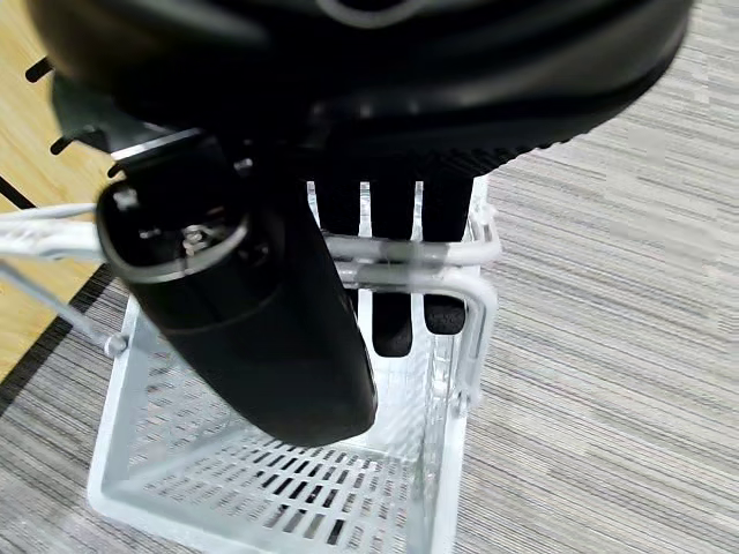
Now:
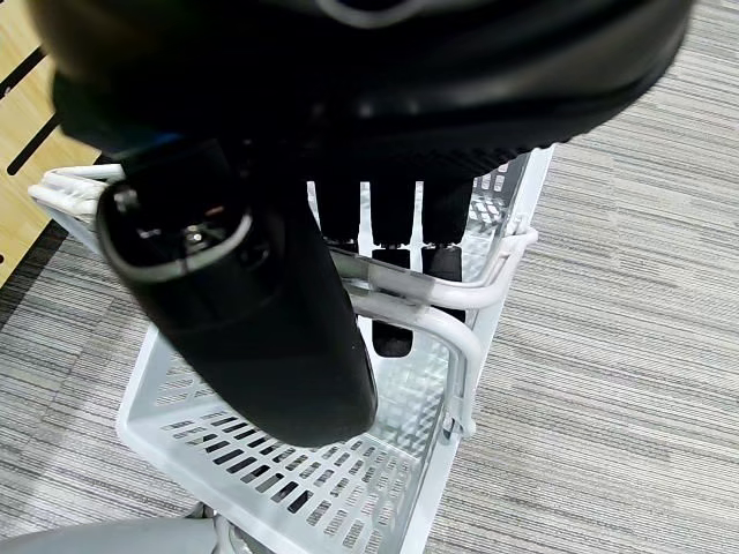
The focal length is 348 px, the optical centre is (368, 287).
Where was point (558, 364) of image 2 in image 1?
[642, 431]
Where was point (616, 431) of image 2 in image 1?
[702, 517]
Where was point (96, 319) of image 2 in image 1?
hidden
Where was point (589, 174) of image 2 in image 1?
[690, 218]
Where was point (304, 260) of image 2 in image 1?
on the gripper
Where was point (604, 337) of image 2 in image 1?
[698, 407]
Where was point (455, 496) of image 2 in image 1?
out of view
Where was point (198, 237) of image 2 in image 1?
on the gripper
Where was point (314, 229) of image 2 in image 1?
on the gripper
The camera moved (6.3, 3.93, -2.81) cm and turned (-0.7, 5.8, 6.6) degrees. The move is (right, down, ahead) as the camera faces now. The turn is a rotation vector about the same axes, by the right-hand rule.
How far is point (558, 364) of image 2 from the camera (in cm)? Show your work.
In image 1: (642, 431)
Lens distortion: small
Without the rotation = (642, 431) rotated by (0.7, -5.8, -6.6) degrees = (601, 388)
Shift in x = 601 - 558 = 43 px
Pixels from centre = 601 - 368 = 233 px
Depth = (focal length × move right - pixels from centre × move ahead) / shift = (348 × 6.3 - 233 × (-2.81)) / 43 = (2192.4 - (-654.73)) / 43 = 2847.13 / 43 = 66.2 cm
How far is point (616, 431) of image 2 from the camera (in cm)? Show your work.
In image 1: (702, 517)
Lens distortion: too large to triangulate
Depth by eye ≈ 60.0 cm
